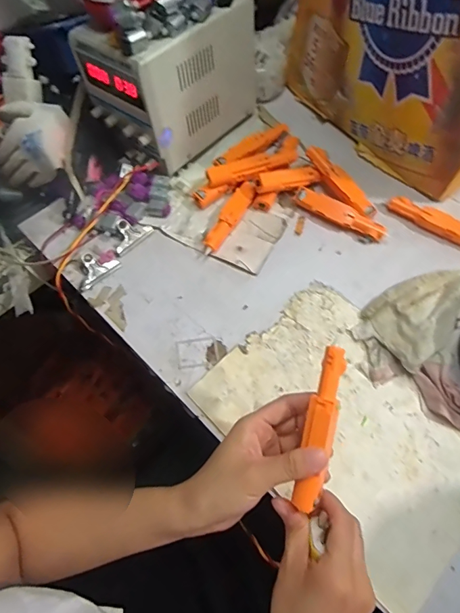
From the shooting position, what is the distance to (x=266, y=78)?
58.5cm

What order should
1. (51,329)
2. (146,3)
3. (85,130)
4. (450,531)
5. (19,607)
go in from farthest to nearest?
(51,329), (85,130), (146,3), (450,531), (19,607)

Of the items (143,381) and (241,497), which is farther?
(143,381)

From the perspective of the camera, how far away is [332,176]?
0.518 meters

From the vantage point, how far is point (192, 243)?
504mm

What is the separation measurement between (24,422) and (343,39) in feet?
2.861

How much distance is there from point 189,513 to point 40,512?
0.147 metres

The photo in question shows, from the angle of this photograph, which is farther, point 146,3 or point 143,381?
point 143,381

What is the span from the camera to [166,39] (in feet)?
1.412

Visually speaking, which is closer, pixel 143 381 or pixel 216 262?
pixel 216 262

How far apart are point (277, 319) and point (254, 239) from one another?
0.113 metres

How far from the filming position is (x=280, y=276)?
48.6cm

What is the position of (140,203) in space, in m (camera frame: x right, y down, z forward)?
(-0.114, -0.131, 0.516)

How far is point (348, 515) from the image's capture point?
295 millimetres

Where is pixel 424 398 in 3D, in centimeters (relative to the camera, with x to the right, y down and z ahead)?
(20.1, 9.6, 41.9)

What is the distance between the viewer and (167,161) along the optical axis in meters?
0.517

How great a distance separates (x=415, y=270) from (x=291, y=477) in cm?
31.0

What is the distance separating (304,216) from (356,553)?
0.378 metres

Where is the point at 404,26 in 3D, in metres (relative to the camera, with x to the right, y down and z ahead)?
(0.179, -0.287, 0.416)

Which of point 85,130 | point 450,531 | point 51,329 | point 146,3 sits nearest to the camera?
point 450,531

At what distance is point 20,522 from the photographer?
0.348m

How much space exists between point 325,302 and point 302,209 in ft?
0.439

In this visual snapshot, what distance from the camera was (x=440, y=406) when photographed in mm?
406
